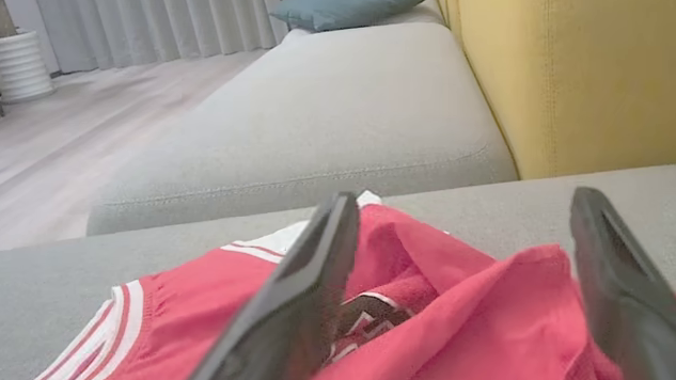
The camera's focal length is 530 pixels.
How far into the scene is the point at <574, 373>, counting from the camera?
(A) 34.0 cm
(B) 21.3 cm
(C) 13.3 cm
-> B
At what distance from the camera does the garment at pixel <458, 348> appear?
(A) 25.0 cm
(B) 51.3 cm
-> A
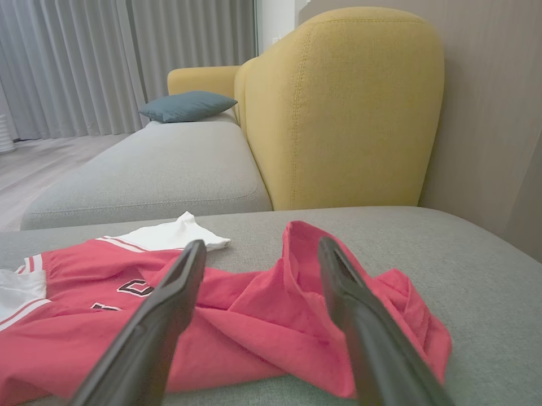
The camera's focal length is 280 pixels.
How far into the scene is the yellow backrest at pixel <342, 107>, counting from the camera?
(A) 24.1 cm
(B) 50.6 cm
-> B
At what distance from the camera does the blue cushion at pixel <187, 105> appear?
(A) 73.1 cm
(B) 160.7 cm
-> B
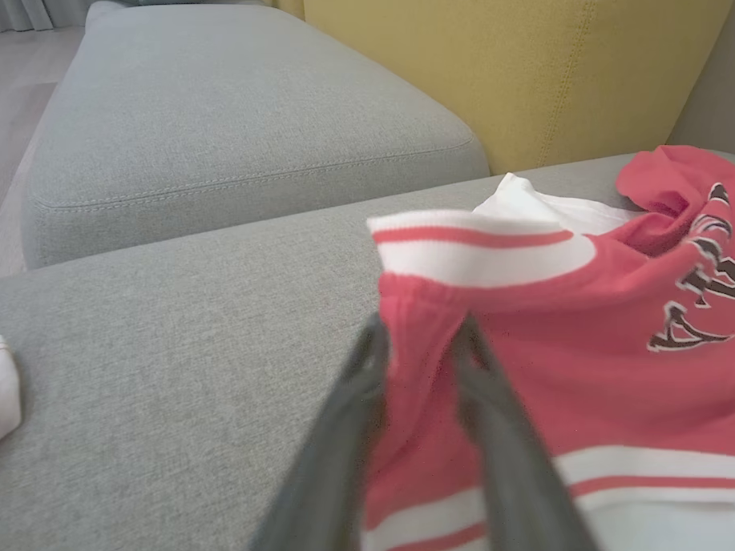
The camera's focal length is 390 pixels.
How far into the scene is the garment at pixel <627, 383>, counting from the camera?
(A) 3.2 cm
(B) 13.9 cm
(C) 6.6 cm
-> B
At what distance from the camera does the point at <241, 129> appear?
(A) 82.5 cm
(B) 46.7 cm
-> B
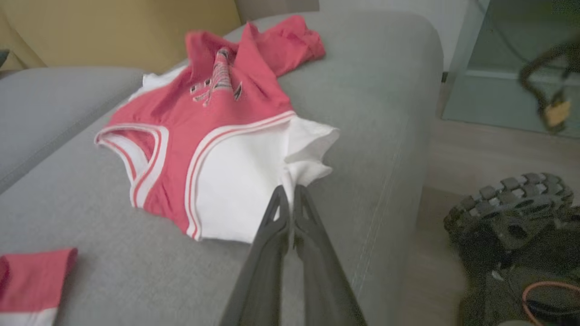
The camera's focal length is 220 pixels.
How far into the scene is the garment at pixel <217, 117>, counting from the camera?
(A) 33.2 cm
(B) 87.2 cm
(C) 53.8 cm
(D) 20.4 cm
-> D
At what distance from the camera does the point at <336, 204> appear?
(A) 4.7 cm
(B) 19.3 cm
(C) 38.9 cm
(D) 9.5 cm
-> B
